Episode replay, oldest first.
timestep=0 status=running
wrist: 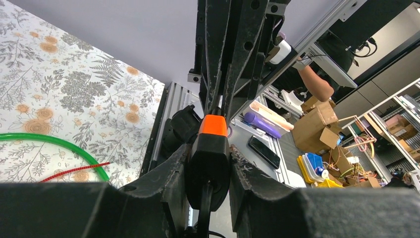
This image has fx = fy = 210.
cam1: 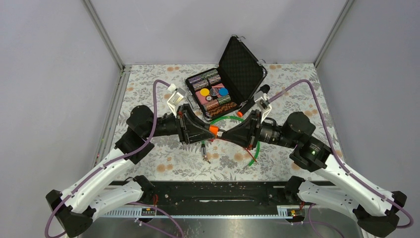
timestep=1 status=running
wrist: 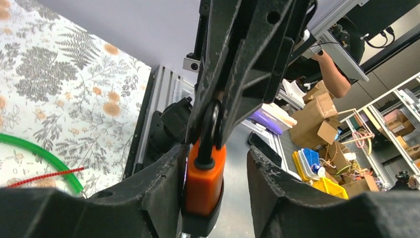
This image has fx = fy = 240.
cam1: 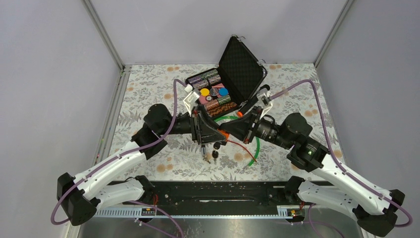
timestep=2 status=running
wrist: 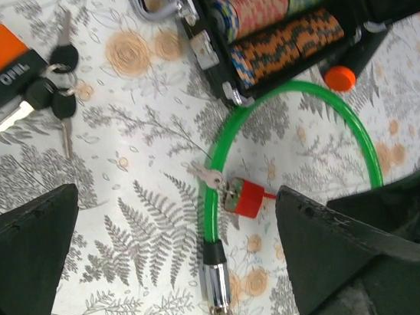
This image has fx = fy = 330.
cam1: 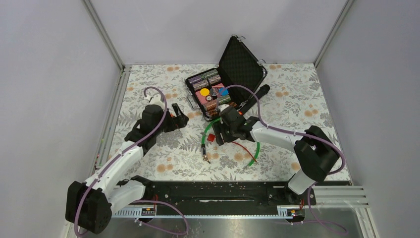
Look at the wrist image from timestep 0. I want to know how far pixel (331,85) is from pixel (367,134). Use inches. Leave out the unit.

116.4

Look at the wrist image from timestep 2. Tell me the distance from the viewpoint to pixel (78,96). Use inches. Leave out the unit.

9.9

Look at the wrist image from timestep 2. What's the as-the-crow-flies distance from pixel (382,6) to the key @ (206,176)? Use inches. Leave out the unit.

11.2

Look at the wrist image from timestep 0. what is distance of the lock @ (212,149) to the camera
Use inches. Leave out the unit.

4.2

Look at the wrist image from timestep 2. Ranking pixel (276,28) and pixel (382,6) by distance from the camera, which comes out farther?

pixel (382,6)

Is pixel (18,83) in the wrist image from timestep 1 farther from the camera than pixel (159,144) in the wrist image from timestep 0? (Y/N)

N

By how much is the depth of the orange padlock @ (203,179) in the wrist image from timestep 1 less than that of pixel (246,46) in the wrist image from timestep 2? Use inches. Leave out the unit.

7.4

